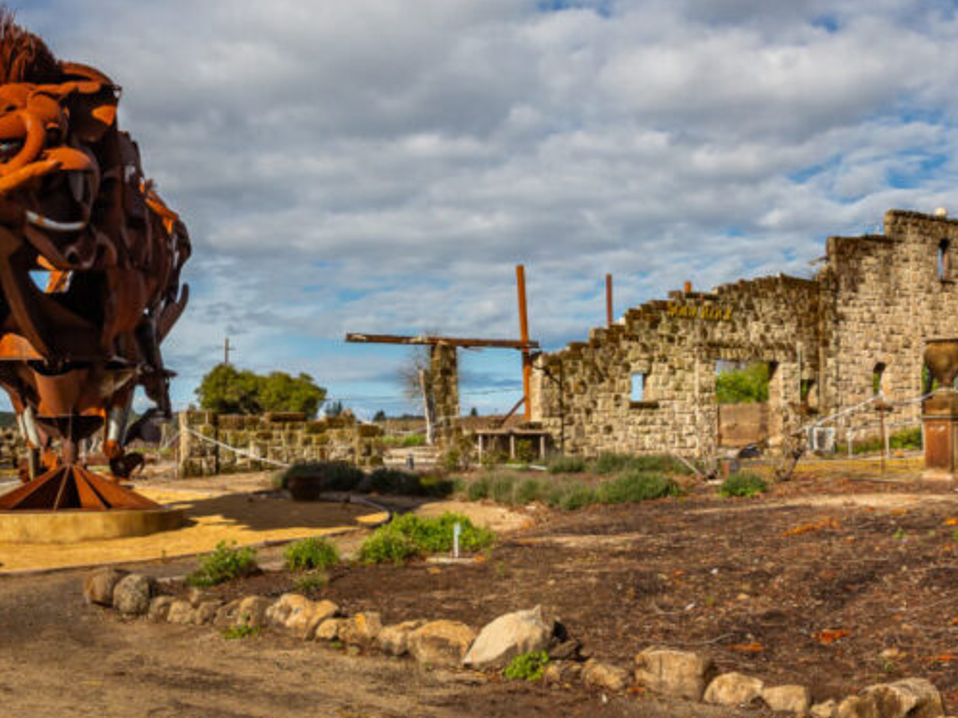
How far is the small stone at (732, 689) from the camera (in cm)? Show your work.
Edges: (706, 685), (761, 693)
True size ≈ 29.7 cm
Size in pixels = √((761 - 706)² + (693 - 685)²) = 56 px
Focal length ≈ 1070 px
Depth = focal length · true size / size in pixels = 1070 · 29.7 / 56 = 567.5 cm
